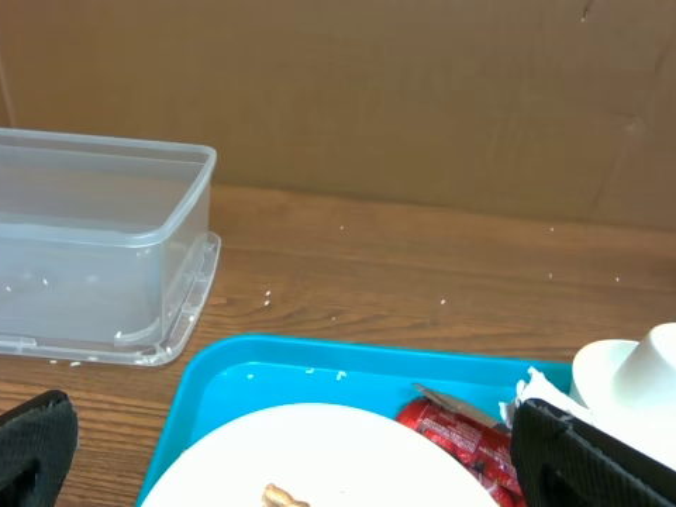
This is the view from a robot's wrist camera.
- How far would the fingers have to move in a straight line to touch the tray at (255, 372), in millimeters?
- 241 mm
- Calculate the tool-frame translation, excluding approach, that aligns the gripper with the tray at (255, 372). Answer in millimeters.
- left: 28 mm, down: 148 mm
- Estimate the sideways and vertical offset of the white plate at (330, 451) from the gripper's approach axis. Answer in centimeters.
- right: 2.0 cm, down: 14.4 cm
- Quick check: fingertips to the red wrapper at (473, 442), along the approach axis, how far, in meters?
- 0.125 m
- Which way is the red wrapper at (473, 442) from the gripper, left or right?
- right
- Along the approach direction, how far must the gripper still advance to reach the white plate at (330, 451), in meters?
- 0.114 m
